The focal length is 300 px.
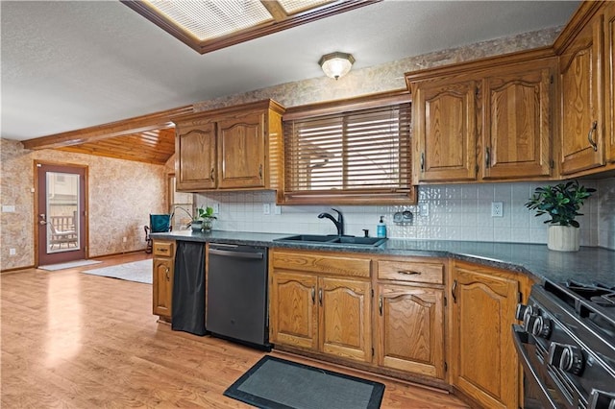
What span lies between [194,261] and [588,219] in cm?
313

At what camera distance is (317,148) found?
2889mm

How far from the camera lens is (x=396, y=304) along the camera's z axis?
2008 mm

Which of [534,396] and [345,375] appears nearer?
[534,396]

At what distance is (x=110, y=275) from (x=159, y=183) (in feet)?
12.0

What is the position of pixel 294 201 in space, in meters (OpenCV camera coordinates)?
(-0.13, -0.03, 2.95)

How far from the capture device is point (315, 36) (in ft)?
7.27

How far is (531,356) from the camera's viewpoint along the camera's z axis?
1.08m

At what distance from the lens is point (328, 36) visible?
220 cm

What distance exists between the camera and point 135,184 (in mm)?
7586

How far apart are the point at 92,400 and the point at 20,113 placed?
167 inches

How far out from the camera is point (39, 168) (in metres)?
5.88

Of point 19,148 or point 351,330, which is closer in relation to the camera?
point 351,330

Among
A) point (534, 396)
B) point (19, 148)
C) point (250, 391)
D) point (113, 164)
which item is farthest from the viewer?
point (113, 164)

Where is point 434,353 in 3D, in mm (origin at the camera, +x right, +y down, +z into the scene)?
(823, 966, 1915)

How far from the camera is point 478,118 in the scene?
205 centimetres

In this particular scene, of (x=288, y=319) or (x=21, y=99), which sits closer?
(x=288, y=319)

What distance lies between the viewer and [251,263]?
8.14 feet

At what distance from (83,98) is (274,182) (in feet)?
8.76

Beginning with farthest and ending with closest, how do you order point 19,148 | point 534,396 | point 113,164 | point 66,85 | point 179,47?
point 113,164
point 19,148
point 66,85
point 179,47
point 534,396

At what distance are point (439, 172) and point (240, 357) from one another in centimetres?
212

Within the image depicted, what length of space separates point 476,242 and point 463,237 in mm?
105

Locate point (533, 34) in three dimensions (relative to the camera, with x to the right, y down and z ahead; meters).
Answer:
(1.67, -1.26, 2.18)
